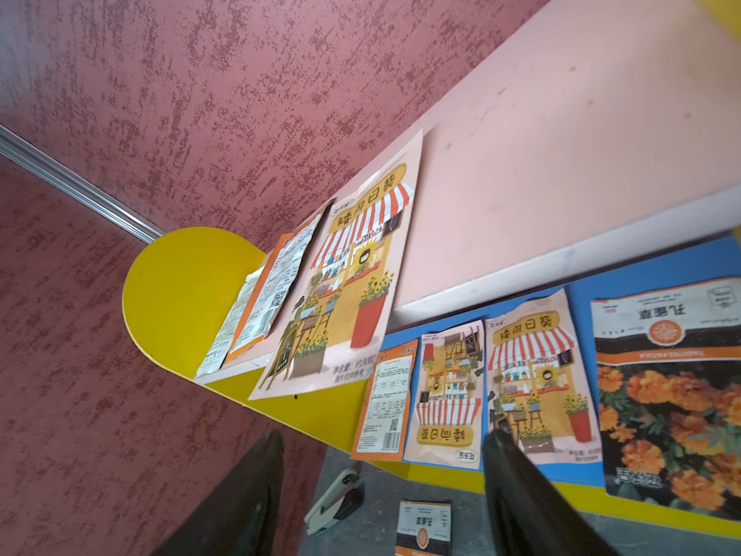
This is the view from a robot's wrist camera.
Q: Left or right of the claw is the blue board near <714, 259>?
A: right
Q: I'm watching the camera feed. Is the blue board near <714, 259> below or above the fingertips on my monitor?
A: above
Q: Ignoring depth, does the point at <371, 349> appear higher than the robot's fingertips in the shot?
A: yes
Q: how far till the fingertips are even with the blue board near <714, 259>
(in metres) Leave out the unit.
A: 0.196
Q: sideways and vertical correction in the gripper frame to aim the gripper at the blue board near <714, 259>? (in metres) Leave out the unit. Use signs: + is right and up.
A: 0.304, -0.029
